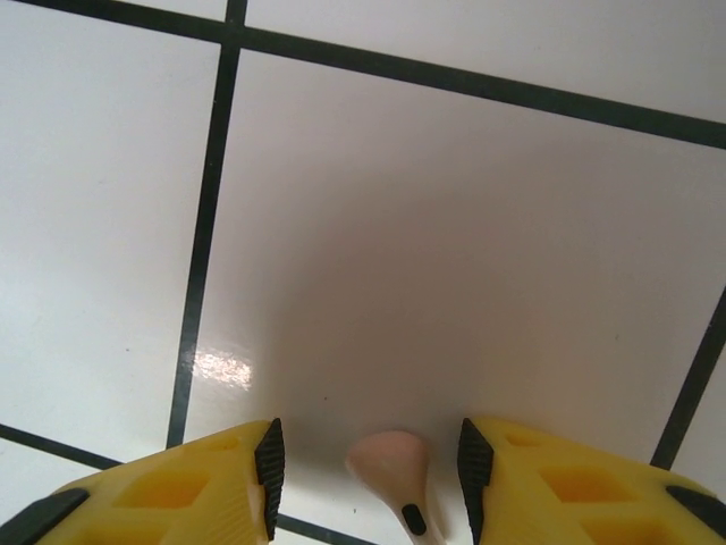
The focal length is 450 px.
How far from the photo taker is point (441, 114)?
8.1cm

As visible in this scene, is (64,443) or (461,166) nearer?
(461,166)

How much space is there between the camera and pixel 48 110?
3.63 inches

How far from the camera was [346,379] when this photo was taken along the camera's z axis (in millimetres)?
94

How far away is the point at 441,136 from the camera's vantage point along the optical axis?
8.1cm

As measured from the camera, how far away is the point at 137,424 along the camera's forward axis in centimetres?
10.4

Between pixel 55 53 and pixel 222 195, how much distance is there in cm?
4.4

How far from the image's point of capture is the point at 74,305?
10.1cm

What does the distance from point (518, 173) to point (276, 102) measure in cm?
4.7

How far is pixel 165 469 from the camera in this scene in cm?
7.0

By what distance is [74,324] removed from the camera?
0.333ft

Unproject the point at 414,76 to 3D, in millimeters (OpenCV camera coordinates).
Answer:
(9, -36, 80)

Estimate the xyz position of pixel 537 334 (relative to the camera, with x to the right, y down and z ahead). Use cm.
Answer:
(3.4, 1.1, 8.6)

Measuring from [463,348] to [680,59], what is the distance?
6.1 centimetres

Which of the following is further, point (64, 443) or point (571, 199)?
point (64, 443)

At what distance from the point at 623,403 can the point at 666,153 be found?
0.047 m
